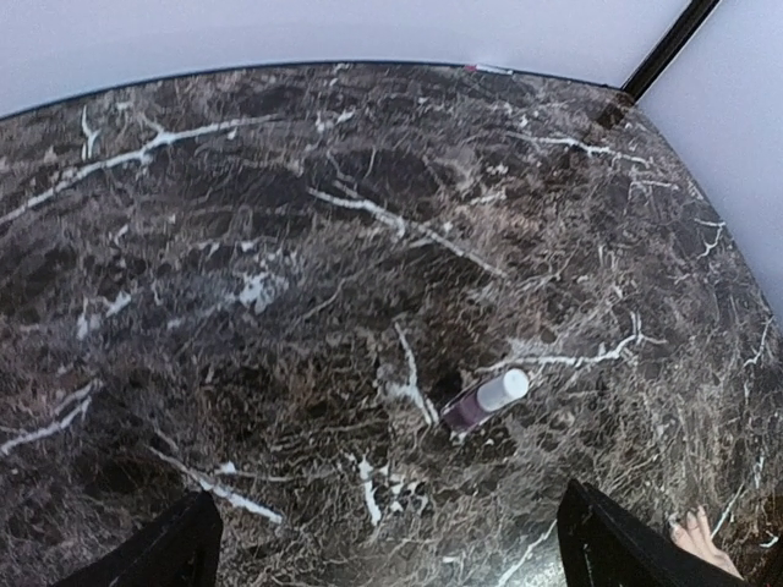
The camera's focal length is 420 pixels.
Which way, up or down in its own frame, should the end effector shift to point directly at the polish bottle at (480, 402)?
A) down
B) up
A)
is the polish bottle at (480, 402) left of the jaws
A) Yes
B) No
B)
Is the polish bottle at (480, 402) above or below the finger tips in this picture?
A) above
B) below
A)
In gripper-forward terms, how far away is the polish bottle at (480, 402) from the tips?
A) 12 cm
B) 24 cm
A)
